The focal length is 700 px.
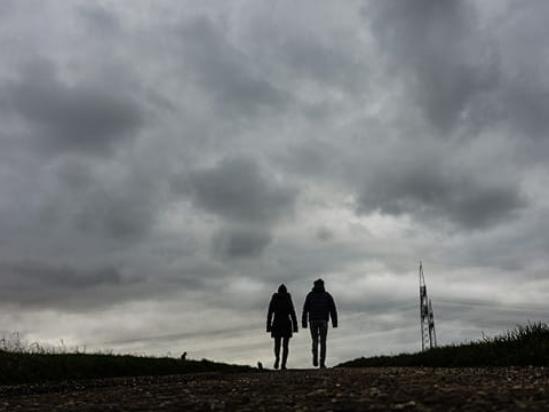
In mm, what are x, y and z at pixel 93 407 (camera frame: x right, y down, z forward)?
(-3025, 3375, 11817)

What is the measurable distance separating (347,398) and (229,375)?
9.87 meters

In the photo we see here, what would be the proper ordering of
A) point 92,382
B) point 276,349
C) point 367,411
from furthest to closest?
1. point 276,349
2. point 92,382
3. point 367,411

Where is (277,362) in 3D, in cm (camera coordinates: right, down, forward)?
(11, 583, 2618)

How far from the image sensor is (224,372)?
80.0 feet

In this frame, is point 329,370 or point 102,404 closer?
point 102,404

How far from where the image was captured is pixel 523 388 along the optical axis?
1070 centimetres

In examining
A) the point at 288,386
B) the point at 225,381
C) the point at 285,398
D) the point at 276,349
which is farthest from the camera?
the point at 276,349

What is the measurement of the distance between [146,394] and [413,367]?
8633 millimetres

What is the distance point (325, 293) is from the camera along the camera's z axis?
25.8 m

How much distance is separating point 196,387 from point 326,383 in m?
2.87

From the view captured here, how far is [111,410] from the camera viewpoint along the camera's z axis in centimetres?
1123

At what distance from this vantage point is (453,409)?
8940 millimetres

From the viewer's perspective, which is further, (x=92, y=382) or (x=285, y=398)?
(x=92, y=382)

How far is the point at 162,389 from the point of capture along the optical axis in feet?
46.8

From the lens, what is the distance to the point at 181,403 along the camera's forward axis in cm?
1127

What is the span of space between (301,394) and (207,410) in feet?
5.91

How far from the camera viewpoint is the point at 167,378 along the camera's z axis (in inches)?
770

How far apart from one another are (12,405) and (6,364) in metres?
9.69

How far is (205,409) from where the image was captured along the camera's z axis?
10466 mm

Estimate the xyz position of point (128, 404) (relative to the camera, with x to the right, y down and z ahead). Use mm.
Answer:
(-2438, 3325, 11823)

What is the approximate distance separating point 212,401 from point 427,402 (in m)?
3.56

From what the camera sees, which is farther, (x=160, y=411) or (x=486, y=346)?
(x=486, y=346)
